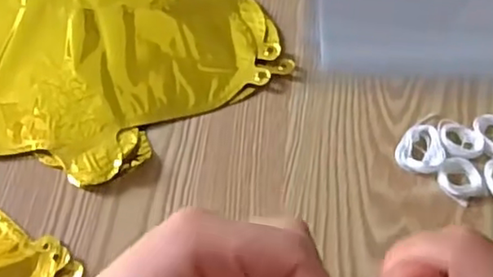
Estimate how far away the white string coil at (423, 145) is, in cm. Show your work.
Endpoints: (425, 122), (425, 175)
Physical size ≈ 3.6 cm
Size in pixels = 175 - 122 = 53 px
Focal length ≈ 630 px
Depth = focal length * physical size / size in pixels = 630 * 3.6 / 53 = 42.8 cm
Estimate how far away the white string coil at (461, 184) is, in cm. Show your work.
Endpoints: (448, 157), (466, 204)
Physical size ≈ 3.3 cm
Size in pixels = sqrt((466 - 448)^2 + (204 - 157)^2) = 50 px
Depth = focal length * physical size / size in pixels = 630 * 3.3 / 50 = 41.6 cm
